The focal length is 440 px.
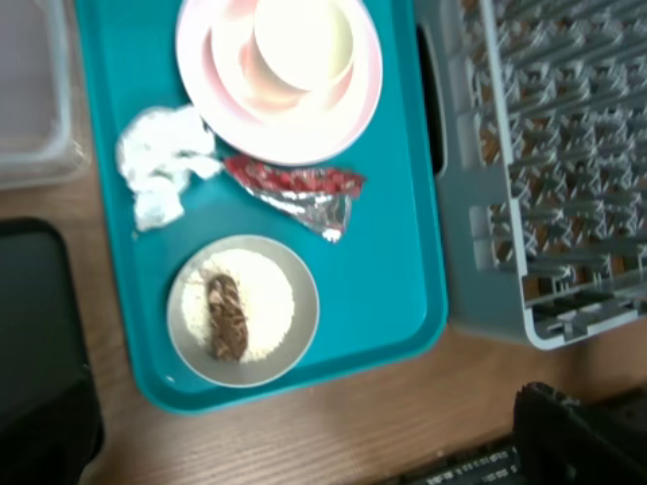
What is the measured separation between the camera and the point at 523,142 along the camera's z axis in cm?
48.4

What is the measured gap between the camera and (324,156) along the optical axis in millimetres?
395

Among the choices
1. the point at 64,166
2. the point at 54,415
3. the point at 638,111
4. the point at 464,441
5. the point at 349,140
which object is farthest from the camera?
the point at 638,111

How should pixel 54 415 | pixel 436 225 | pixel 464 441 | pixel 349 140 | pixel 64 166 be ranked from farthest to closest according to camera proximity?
pixel 464 441
pixel 436 225
pixel 349 140
pixel 64 166
pixel 54 415

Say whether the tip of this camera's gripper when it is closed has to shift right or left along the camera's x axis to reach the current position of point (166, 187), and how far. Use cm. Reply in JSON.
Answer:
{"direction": "left", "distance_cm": 11.5}

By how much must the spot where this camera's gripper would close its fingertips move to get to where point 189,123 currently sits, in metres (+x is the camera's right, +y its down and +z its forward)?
(-0.096, -0.124, 0.230)

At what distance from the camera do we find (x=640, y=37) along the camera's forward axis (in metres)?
0.523

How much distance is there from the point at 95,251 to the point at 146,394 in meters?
0.121

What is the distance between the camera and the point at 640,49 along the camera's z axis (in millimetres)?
524

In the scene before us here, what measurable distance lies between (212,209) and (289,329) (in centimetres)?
12.4

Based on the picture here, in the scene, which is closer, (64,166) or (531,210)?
(64,166)

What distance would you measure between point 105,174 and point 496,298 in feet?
1.143

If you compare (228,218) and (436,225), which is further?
(436,225)

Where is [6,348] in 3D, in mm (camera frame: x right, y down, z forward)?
(-240, 80, 319)

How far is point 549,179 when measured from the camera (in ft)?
1.609

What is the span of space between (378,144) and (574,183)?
24.4cm

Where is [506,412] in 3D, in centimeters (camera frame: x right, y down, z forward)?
(20.5, 19.1, 49.6)

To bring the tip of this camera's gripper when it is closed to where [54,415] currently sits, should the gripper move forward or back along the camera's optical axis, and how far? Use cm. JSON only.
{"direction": "back", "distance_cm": 1.7}

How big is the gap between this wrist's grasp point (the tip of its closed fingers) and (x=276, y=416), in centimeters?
33.2

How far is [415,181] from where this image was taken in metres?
0.448

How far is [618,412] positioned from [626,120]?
1.136ft

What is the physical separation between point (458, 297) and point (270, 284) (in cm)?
19.3

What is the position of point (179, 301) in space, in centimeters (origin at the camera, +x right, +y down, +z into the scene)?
(-11.8, 4.8, 35.5)

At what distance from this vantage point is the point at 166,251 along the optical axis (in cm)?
36.3

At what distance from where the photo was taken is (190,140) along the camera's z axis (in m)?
0.322

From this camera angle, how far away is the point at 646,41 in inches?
20.65

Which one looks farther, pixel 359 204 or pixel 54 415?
pixel 359 204
